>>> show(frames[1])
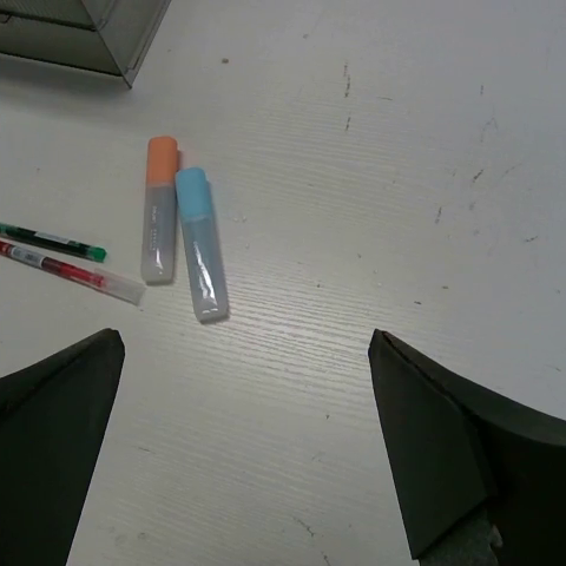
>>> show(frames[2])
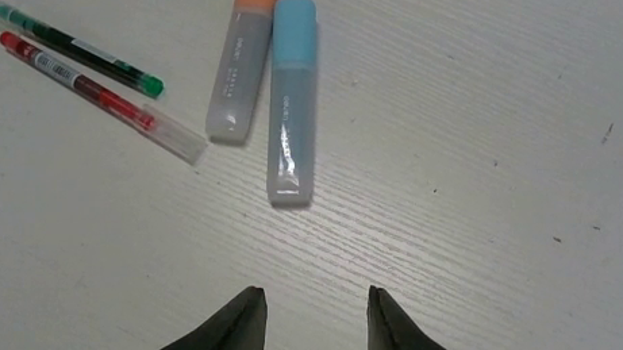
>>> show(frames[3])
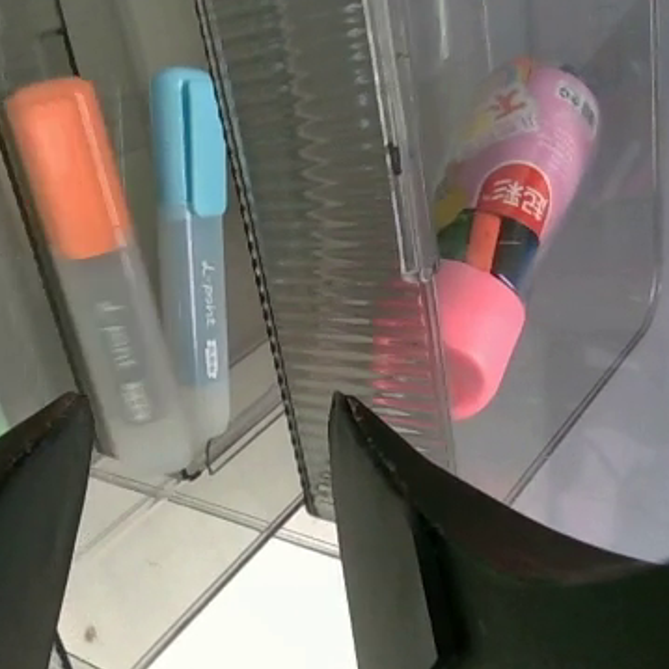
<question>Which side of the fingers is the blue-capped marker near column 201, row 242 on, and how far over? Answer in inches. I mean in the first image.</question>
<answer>1.6 inches left.</answer>
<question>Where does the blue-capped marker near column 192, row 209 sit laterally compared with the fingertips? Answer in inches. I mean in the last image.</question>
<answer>0.3 inches left.</answer>
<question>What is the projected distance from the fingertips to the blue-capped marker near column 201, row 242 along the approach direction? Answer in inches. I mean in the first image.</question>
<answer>6.2 inches.</answer>
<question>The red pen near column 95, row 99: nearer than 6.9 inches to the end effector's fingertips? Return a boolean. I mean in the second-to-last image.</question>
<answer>False</answer>
